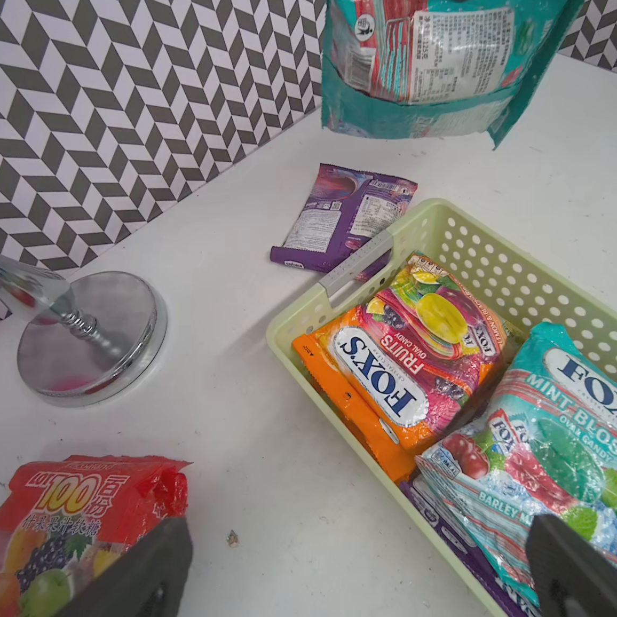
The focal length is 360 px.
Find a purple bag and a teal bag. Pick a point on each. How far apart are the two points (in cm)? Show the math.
Purple bag: pixel (358, 201), depth ≈ 47.1 cm
Teal bag: pixel (433, 65), depth ≈ 24.4 cm
Offset across the image ≈ 4.0 cm
Depth offset = 47.1 − 24.4 = 22.7 cm
Distance = √(offset across the image² + depth offset²) = √(4.0² + 22.7²) = 23.0 cm
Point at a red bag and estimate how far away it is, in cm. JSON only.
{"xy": [84, 506], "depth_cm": 28.1}
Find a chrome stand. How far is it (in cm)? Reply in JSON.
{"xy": [91, 341], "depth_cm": 38.8}
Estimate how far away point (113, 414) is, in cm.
37.4
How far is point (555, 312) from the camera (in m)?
0.310
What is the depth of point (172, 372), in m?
0.390
